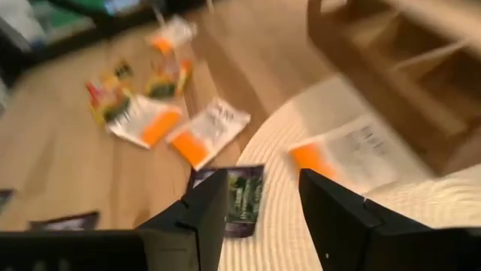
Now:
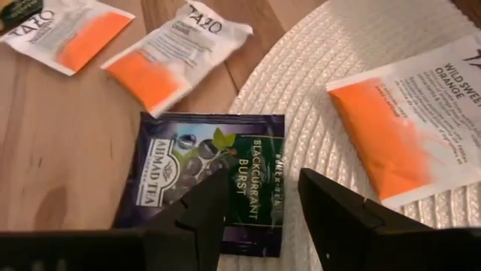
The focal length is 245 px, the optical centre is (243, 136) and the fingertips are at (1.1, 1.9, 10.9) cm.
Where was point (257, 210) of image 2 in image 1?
[244, 214]
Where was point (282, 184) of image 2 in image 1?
[259, 201]
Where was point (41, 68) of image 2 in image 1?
[131, 144]
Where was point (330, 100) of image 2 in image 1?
[290, 155]
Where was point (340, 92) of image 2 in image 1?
[295, 150]
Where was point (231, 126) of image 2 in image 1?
[235, 171]
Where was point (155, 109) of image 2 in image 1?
[197, 166]
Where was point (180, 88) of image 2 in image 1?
[210, 153]
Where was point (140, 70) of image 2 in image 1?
[188, 143]
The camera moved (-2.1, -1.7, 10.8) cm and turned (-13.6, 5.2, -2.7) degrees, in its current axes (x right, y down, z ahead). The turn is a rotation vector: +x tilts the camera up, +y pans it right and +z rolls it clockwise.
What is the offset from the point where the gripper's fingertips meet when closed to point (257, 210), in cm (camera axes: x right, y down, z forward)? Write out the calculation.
Same point in image 1: (244, 214)
Lens distortion: small
Corrected for the turn = (244, 214) rotated by (13.6, -5.2, 2.7) degrees = (220, 153)
Parallax in y = 153 - 210 = -57 px
Pixels from centre = 153 - 136 = 17 px
Depth = (focal length · move down - pixels from centre · move ahead) / parallax = (245 · (-1.7) - 17 · 10.8) / (-57) = (-416.5 - 183.6) / (-57) = -600.1 / (-57) = 10.5 cm
Right of the camera = (x - centre x) · depth / focal length = (257 - 243) · 10.5 / 245 = 0.6 cm
Down from the camera = (y - centre y) · depth / focal length = (210 - 136) · 10.5 / 245 = 3.2 cm
Offset = (right, down, depth) - fingertips = (0.6, 3.2, 10.5) - (1.1, 1.9, 10.9) = (-0.5, 1.3, -0.4) cm
Would the fingertips close on that exact spot? maybe
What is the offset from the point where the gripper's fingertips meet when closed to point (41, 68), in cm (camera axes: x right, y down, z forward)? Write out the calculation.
Same point in image 1: (131, 144)
Lens distortion: small
Corrected for the turn = (131, 144) rotated by (13.6, -5.2, 2.7) degrees = (101, 78)
Parallax in x = 101 - 41 = 60 px
Pixels from centre = 101 - 243 = -142 px
Depth = (focal length · move right - pixels from centre · move ahead) / parallax = (245 · (-2.1) - (-142) · 10.8) / 60 = (-514.5 - (-1533.6)) / 60 = 1019.1 / 60 = 17.0 cm
Right of the camera ≈ -14.3 cm
Down from the camera ≈ -4.8 cm
Offset = (right, down, depth) - fingertips = (-14.3, -4.8, 17.0) - (1.1, 1.9, 10.9) = (-15.4, -6.7, 6.1) cm
Would the fingertips close on that exact spot? no
